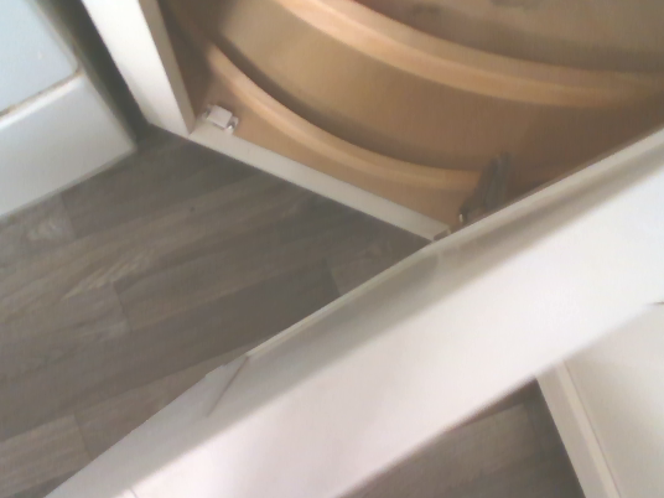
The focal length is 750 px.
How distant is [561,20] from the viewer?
525 mm

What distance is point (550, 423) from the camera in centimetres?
95.1

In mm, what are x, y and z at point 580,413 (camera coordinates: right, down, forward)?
(267, 177, 816)

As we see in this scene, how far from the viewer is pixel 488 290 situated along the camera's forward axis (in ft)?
0.432

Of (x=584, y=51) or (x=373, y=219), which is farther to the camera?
(x=373, y=219)

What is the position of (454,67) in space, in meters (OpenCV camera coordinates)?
(0.081, -0.120, 0.503)

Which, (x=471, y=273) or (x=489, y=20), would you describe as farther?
(x=489, y=20)

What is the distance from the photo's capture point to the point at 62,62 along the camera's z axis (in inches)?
23.81

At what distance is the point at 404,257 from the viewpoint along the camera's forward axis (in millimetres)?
955

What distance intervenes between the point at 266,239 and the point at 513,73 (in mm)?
494

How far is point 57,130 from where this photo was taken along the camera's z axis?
0.700 meters

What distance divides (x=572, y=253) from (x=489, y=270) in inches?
0.58

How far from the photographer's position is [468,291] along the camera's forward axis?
0.131 metres

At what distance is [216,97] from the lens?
0.854 meters

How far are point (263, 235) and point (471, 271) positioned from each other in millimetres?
810

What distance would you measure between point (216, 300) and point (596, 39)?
0.558m

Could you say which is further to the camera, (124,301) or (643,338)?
(124,301)

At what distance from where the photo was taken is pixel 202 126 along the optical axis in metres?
0.858

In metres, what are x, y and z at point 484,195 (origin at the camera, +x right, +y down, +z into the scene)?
(0.157, -0.055, 0.778)

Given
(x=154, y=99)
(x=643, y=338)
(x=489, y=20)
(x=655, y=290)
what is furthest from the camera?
(x=154, y=99)

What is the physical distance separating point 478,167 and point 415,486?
402 millimetres

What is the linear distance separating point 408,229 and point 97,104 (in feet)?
1.233

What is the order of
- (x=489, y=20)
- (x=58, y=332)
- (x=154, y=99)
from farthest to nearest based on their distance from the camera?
(x=58, y=332) → (x=154, y=99) → (x=489, y=20)
